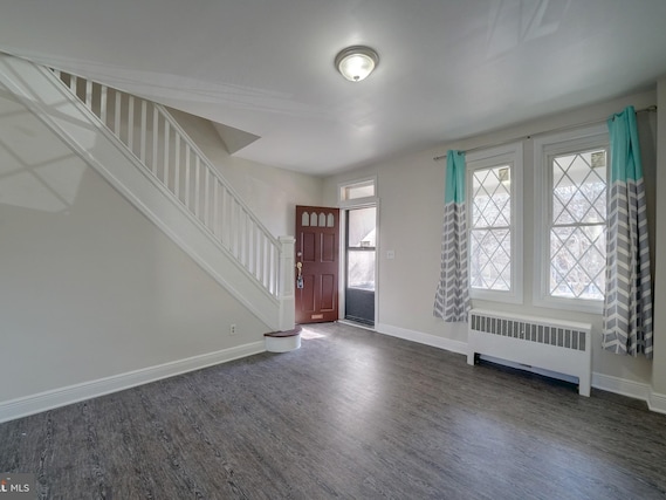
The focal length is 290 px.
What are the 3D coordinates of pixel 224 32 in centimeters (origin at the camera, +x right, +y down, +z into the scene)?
(-72, -144, 191)

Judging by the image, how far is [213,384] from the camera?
282cm

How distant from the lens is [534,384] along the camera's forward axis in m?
2.96

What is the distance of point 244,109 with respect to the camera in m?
2.97

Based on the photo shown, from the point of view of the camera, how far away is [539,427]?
2.23 metres

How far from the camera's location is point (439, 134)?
3.59 m

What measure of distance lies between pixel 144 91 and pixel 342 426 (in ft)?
11.2

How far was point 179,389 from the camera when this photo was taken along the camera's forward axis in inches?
106

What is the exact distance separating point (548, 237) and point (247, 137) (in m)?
3.77

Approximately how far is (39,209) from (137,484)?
217 centimetres

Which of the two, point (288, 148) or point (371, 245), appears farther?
point (371, 245)

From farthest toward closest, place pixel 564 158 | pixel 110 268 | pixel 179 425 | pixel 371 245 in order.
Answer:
pixel 371 245
pixel 564 158
pixel 110 268
pixel 179 425

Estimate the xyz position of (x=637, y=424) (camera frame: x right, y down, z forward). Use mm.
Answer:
(2329, 1338, 2273)

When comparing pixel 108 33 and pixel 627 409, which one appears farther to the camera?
pixel 627 409

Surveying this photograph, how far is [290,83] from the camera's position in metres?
2.50

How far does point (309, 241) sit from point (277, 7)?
368 centimetres

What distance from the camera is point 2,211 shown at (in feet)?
7.01

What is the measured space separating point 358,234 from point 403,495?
180 inches

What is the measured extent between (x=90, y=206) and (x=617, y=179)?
15.5 feet

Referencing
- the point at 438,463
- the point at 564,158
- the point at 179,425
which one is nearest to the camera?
the point at 438,463

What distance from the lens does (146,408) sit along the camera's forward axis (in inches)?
93.4

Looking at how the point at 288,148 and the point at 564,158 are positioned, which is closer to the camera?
the point at 564,158

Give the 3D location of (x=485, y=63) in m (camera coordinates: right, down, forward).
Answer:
(1.15, -1.41, 2.23)
